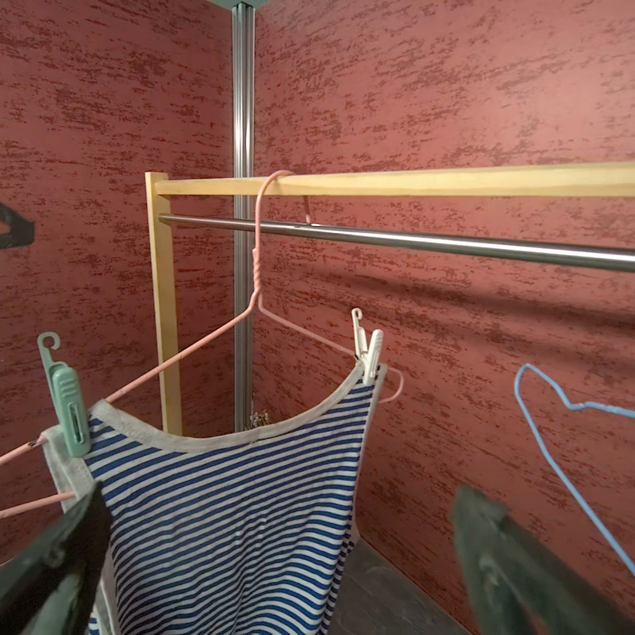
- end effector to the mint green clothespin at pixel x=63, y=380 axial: 11 cm.
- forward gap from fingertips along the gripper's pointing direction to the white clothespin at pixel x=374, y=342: 25 cm.
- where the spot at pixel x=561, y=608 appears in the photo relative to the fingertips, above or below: Below.
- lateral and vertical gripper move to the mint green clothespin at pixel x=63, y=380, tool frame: Left: 13 cm and down: 4 cm.
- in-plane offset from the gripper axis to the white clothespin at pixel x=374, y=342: Right: 10 cm and down: 10 cm.
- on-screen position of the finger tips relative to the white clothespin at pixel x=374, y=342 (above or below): Below.
